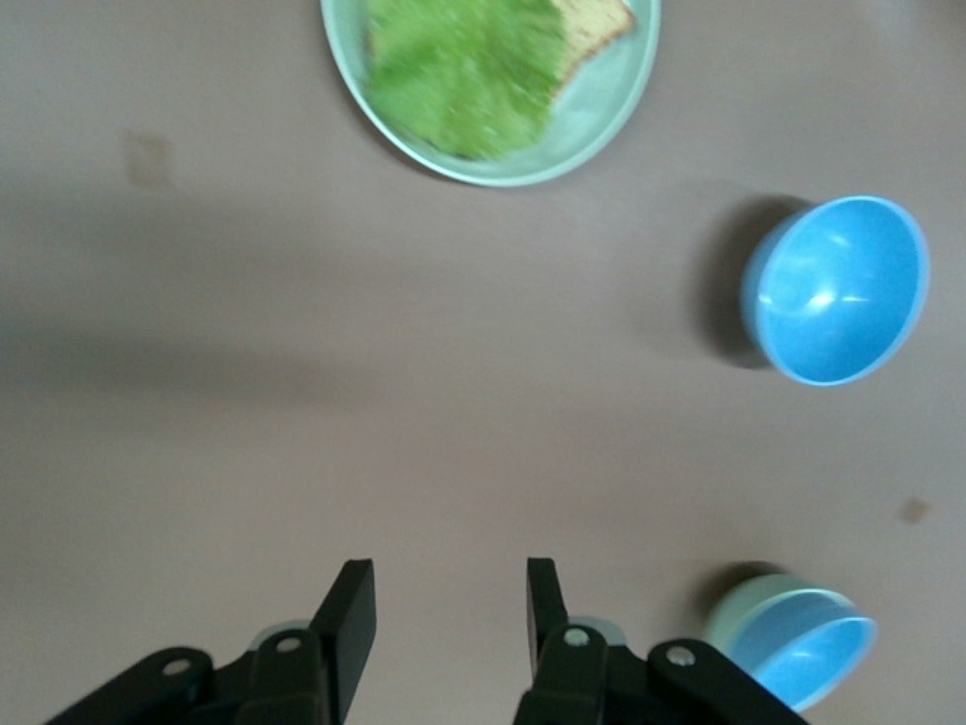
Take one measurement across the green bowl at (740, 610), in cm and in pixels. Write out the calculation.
Real size: about 10.0 cm
Edge pixels: (706, 629), (815, 586)
Size in the image = sqrt((815 - 706)^2 + (629 - 586)^2) = 117 px
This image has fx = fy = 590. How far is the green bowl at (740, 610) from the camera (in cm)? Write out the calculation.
Distance = focal length * real size / size in the image = 590 * 10.0 / 117 = 50.4 cm
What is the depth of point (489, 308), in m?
0.413
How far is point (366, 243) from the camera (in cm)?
38.3
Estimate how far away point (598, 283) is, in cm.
42.5
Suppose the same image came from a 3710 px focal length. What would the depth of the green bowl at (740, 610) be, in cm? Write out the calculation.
Distance = focal length * real size / size in the image = 3710 * 10.0 / 117 = 317.1 cm
